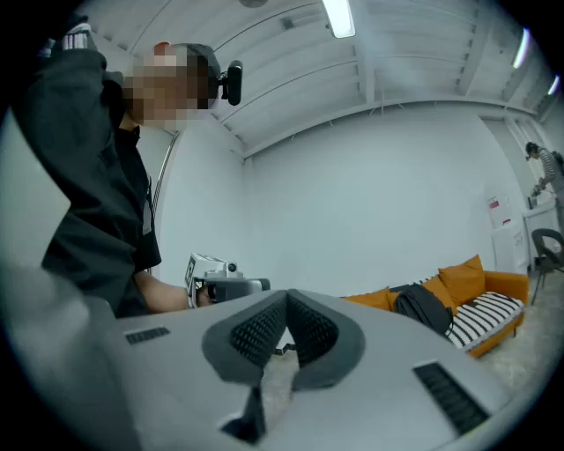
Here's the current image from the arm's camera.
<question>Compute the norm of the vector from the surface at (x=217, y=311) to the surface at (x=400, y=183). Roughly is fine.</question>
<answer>164 centimetres.</answer>
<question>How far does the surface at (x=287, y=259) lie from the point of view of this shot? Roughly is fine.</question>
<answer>140 centimetres.</answer>
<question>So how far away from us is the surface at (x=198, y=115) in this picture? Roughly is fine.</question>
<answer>108 centimetres.</answer>
